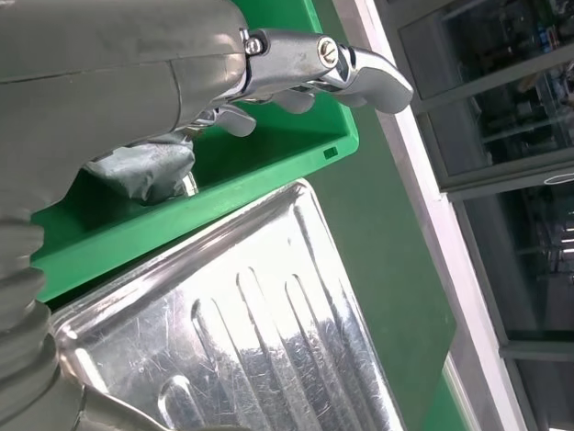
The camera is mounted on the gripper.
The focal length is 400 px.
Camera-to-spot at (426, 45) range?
About 2.90 m
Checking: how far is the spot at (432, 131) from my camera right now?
About 2.97 m
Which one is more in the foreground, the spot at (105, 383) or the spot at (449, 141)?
The spot at (105, 383)
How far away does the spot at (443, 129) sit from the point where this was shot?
About 3.01 m
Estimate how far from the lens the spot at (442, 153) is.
About 3.00 m
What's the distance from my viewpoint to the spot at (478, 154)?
About 3.10 m
